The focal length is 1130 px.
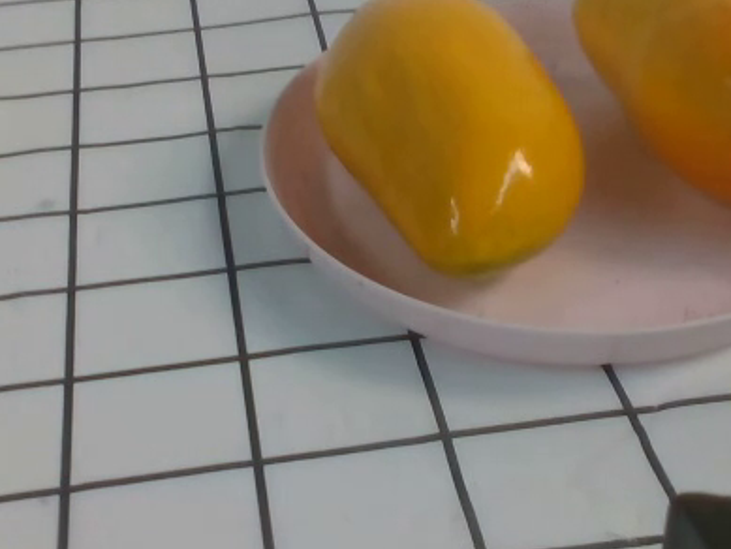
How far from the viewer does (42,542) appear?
266 mm

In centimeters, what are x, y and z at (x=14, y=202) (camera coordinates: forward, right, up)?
(37.7, -11.7, 2.4)

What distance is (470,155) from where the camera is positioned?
0.301m

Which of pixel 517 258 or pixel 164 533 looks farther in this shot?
pixel 517 258

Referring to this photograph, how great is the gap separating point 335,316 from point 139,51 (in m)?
0.183

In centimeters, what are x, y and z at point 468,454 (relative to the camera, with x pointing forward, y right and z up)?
(28.4, 2.6, -4.5)

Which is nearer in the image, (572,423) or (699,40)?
(572,423)

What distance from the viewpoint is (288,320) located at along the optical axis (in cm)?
32.6

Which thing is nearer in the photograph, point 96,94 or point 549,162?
point 549,162

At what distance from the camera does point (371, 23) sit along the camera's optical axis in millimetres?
345

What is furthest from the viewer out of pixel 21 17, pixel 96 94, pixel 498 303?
pixel 21 17

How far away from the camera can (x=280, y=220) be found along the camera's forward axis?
14.34 inches

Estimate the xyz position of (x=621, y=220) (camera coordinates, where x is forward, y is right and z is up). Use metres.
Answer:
(0.353, 0.078, 0.016)

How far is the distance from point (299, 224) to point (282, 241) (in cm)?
1.8

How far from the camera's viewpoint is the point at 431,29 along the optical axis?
332mm

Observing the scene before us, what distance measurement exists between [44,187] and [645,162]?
199mm

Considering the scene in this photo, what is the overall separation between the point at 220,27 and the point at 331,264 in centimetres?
18.9

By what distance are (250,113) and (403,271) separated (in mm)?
113

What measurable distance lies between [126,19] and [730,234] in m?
0.264

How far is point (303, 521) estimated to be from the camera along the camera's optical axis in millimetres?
268

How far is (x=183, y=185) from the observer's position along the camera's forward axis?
38.2 centimetres

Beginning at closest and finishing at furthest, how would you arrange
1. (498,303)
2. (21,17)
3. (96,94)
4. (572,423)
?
(572,423), (498,303), (96,94), (21,17)

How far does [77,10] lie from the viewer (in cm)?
48.6
